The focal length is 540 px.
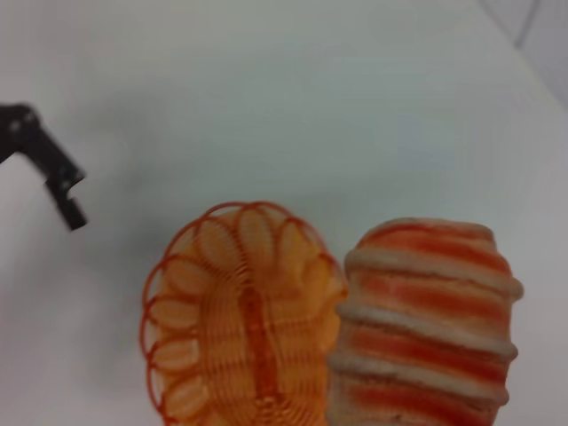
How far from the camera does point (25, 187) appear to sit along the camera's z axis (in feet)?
1.413

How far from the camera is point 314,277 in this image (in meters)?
0.359

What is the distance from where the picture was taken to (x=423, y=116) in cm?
45.3

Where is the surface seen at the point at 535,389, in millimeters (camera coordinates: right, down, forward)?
(158, 113, 350)

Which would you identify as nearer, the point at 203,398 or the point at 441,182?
the point at 203,398

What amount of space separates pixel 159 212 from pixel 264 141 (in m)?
0.103

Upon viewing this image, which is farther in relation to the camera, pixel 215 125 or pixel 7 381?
pixel 215 125

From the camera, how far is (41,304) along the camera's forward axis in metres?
0.385

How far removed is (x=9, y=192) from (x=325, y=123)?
25.9cm

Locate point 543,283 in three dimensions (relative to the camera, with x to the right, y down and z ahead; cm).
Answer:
(17.9, 4.9, 38.2)

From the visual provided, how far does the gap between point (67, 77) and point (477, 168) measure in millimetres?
362

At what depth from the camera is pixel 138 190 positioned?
1.402 ft

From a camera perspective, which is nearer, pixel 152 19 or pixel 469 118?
pixel 469 118

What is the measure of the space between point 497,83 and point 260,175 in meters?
0.220

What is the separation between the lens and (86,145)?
449 mm

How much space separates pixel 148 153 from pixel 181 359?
0.183m

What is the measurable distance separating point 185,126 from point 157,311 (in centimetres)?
17.8

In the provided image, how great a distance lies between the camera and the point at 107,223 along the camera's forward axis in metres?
0.414

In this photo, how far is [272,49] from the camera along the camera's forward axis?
0.493 meters

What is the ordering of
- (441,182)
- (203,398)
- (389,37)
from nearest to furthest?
1. (203,398)
2. (441,182)
3. (389,37)

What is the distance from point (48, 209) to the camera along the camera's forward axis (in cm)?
42.1

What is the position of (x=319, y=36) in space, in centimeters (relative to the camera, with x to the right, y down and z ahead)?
(2.8, -16.4, 49.9)

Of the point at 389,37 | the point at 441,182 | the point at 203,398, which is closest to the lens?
the point at 203,398
